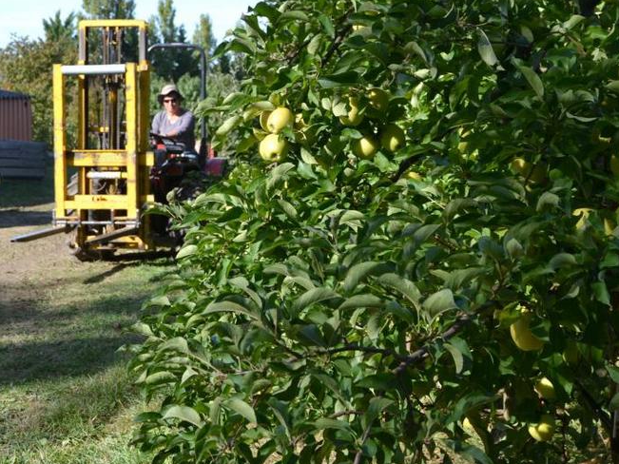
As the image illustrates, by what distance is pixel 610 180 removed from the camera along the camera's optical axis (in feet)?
6.03

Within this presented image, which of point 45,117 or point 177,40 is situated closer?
point 45,117

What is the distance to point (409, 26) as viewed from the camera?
6.17 feet

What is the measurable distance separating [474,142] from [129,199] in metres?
7.73

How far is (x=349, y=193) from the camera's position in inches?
83.2

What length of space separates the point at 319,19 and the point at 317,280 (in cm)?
58

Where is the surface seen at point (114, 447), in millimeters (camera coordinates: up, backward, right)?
(-887, -3972, -803)

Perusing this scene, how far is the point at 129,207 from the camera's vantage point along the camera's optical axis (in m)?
9.36

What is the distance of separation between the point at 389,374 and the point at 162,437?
32.1 inches

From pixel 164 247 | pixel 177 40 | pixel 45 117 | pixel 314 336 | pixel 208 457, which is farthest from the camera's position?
pixel 177 40

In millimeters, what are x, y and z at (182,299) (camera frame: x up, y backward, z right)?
(-162, -2325, -307)

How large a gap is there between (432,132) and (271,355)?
694 millimetres

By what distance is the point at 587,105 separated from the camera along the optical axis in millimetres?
1866

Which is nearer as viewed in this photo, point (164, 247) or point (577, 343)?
point (577, 343)

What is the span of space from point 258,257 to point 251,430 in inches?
21.3

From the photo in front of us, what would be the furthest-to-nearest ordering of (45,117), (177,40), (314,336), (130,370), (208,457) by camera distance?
(177,40) > (45,117) > (130,370) > (208,457) > (314,336)

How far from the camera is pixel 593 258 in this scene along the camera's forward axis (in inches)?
63.0

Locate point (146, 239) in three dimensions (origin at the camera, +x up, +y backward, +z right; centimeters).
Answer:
(-7, -967, -163)

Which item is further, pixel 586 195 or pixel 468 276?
pixel 586 195

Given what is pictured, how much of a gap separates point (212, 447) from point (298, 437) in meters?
0.17

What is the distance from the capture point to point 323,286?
1.69m

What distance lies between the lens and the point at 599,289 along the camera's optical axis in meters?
1.56

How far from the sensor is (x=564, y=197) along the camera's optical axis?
69.2 inches
